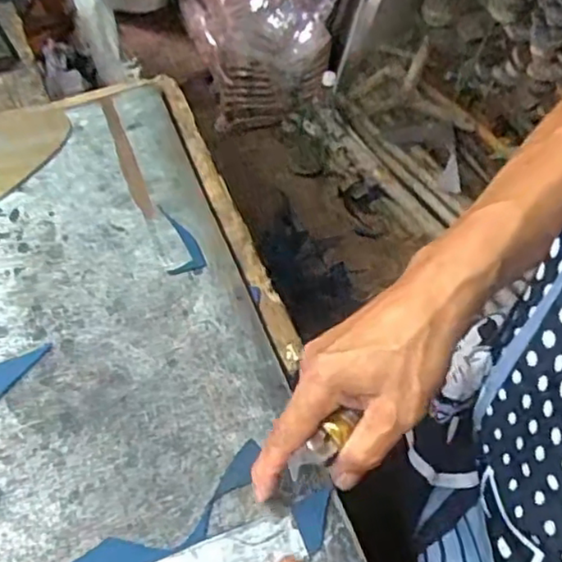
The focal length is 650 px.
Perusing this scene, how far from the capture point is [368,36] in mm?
1859

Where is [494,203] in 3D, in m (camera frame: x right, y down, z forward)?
(0.117, -0.043, 0.369)

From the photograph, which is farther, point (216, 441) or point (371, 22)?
point (371, 22)

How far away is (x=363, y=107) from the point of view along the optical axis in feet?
6.21

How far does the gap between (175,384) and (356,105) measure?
5.208 ft

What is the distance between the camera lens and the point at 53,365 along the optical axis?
43.9cm

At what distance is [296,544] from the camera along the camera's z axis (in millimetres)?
377

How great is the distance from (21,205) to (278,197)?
4.188 ft

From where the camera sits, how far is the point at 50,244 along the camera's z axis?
49.6 cm

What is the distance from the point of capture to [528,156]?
37.9cm

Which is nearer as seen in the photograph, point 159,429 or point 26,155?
point 159,429

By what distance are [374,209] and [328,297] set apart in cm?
33.9

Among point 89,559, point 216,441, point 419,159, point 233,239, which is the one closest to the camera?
point 89,559

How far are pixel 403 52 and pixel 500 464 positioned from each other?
68.52 inches

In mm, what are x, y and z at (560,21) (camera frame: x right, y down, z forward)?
(593, -550, 1452)

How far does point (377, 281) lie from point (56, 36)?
3.025ft

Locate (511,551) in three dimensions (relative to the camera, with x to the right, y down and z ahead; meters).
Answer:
(0.115, 0.136, 0.327)

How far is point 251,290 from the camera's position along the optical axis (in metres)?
0.48

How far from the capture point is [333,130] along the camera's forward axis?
5.983 feet

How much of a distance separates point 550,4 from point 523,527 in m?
1.41

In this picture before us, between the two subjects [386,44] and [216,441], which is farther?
[386,44]

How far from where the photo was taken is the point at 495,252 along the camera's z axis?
35.4 cm

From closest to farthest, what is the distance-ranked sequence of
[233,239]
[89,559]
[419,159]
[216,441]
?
1. [89,559]
2. [216,441]
3. [233,239]
4. [419,159]
